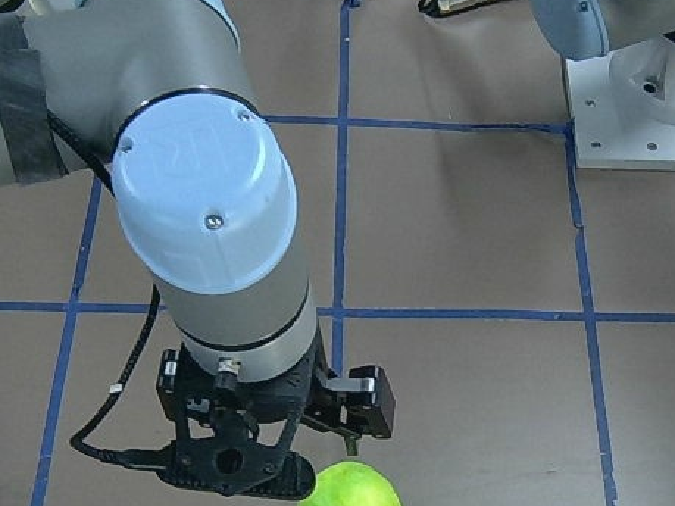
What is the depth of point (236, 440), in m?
0.559
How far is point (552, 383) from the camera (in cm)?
94.5
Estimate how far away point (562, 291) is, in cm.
99.3
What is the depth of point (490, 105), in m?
1.103
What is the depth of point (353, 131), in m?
1.088
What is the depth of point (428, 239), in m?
1.029
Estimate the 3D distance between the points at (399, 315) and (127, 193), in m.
0.555
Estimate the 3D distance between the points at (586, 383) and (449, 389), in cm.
12.7
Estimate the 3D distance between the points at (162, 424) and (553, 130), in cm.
52.1
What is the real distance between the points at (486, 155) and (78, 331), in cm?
45.3
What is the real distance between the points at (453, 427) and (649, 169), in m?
0.380
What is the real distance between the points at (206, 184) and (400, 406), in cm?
51.0
